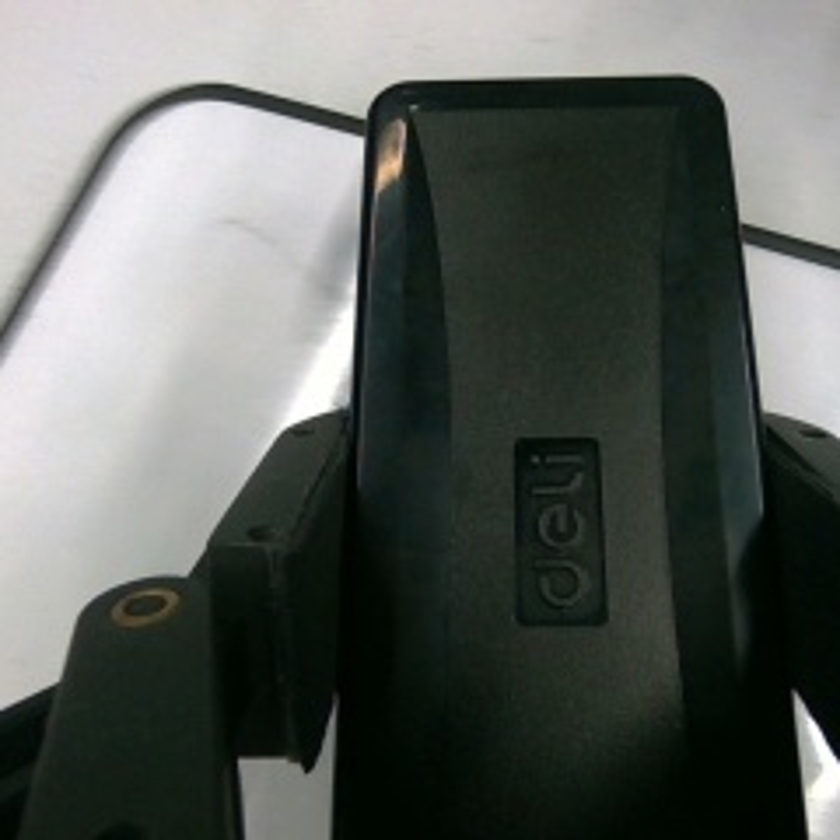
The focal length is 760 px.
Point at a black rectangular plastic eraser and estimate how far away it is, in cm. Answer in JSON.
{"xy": [568, 705], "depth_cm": 7.5}
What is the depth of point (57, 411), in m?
0.128
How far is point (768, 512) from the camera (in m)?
0.080
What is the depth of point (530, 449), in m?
0.082
